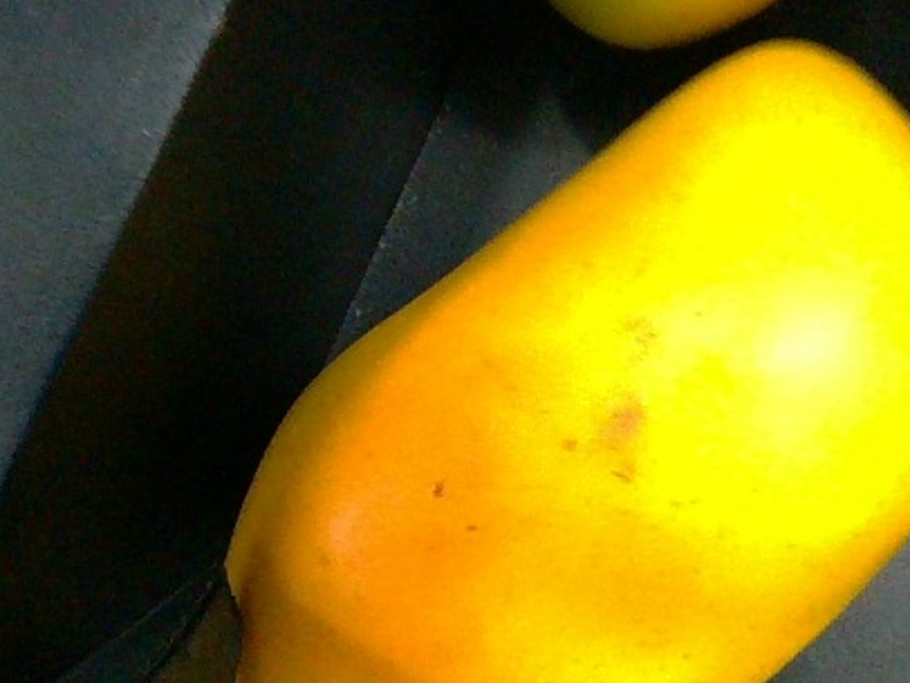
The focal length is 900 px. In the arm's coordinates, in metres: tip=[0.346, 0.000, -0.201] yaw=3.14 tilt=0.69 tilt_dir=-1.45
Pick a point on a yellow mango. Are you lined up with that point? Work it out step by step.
Yellow mango: pixel (570, 502)
Going straight down, the gripper lands at: (588, 589)
Gap right in the picture ≈ -0.001 m
Gap up in the picture ≈ 0.009 m
Picture right, in the arm's axes = (cos(yaw), sin(yaw)) = (cos(3.14), sin(3.14)) = (-1.000, 0.002)
Picture up, in the arm's axes = (-sin(yaw), cos(yaw)) = (-0.002, -1.000)
Move = gap right × picture right + gap up × picture up = -0.001 × (-1.000, 0.002) + 0.009 × (-0.002, -1.000) = (0.001, -0.009) m
New position = tip + move = (0.346, 0.000) + (0.001, -0.009) = (0.347, -0.009) m
Length of the move = √(0.001² + (-0.009)²) = 0.009 m
Lined up (within 0.02 m)? 0.009 < 0.02, so yes
